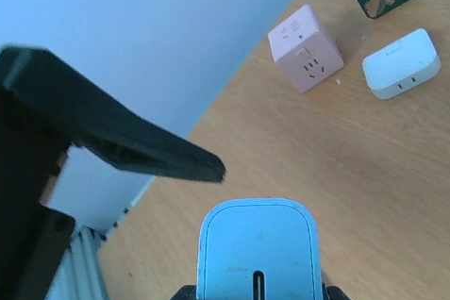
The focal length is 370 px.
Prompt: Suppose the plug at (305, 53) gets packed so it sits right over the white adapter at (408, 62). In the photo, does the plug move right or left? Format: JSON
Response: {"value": "right"}

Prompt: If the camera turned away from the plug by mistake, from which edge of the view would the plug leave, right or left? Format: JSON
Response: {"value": "right"}

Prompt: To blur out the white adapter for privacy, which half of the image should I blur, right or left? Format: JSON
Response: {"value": "right"}

